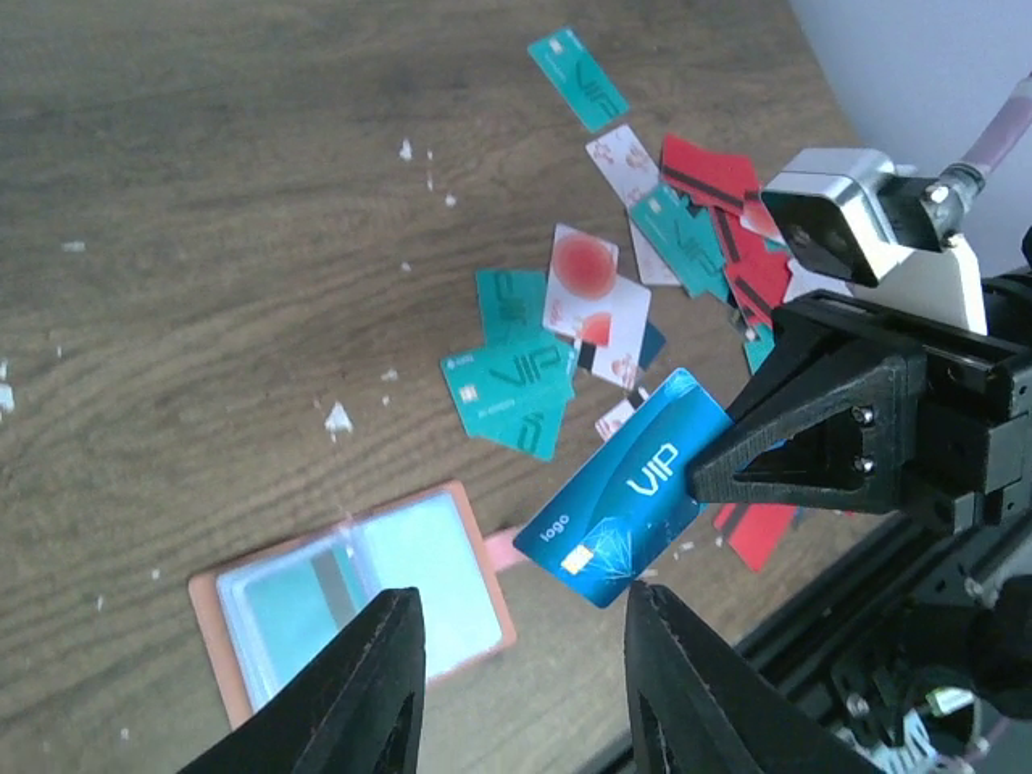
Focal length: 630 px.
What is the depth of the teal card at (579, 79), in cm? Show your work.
True span ≈ 8.4 cm
Endpoints: (547, 37), (610, 120)
Span in pixels = √((610 − 547)² + (120 − 37)²) = 104 px
Distance = focal length × true span / span in pixels = 630 × 8.4 / 104 = 50.9 cm
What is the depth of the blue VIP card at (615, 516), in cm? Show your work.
True span ≈ 8.3 cm
Endpoints: (558, 576), (720, 408)
Span in pixels = √((720 − 558)² + (576 − 408)²) = 233 px
Distance = focal length × true span / span in pixels = 630 × 8.3 / 233 = 22.4 cm
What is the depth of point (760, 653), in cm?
46.4
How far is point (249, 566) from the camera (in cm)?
32.8
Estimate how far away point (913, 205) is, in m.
0.189
